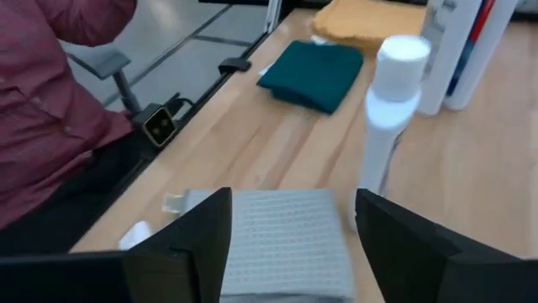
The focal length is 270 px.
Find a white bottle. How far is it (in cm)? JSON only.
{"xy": [391, 109], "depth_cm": 16.6}
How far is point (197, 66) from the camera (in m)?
2.06
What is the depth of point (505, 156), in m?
0.29
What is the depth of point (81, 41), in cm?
52.4
